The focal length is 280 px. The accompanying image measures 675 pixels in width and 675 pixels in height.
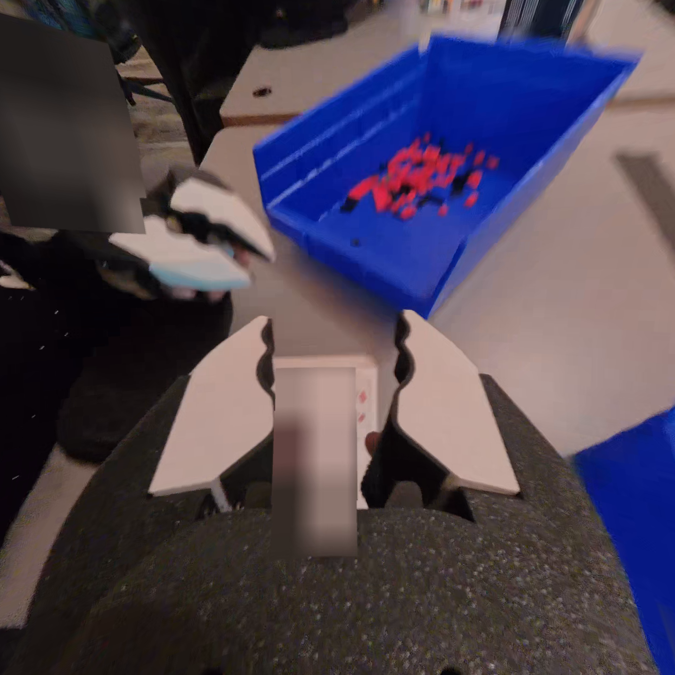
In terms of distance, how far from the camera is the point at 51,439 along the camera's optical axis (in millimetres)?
246

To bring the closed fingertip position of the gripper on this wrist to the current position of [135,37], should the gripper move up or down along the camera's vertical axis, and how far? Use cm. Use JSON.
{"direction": "up", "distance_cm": 186.1}

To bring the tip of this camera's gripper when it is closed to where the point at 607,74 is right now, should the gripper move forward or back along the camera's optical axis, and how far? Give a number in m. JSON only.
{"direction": "forward", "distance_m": 0.119}

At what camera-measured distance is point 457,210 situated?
32.6 centimetres

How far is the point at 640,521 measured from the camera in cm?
15.2

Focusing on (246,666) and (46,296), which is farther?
(46,296)

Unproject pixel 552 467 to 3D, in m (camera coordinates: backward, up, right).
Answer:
(-0.064, -0.029, 0.048)

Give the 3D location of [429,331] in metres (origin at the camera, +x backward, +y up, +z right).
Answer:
(-0.111, 0.002, 0.036)

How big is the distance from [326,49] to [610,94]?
0.55 meters

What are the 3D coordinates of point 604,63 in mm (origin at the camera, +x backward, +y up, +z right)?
(-260, 252, 245)

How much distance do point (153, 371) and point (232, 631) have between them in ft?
0.85

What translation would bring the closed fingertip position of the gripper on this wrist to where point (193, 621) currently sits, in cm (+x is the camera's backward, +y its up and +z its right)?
(10.3, -5.0, -1.9)

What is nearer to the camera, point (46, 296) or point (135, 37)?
point (46, 296)

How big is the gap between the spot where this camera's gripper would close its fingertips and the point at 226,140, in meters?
0.47

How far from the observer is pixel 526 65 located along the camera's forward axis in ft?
0.97

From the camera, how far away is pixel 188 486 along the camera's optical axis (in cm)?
6.1

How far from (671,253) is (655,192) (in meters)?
0.10

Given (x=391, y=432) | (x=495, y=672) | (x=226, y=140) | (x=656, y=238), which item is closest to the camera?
(x=495, y=672)

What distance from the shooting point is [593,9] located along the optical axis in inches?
18.17

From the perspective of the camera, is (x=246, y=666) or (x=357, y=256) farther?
(x=357, y=256)

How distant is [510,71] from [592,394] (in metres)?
0.34

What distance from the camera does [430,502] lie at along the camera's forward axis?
68 millimetres

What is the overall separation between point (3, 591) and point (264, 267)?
324mm

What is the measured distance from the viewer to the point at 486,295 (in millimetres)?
281

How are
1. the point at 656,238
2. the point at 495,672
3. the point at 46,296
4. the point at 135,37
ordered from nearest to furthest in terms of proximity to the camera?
1. the point at 495,672
2. the point at 46,296
3. the point at 656,238
4. the point at 135,37

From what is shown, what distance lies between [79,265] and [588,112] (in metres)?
0.42

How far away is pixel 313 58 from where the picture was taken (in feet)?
1.78
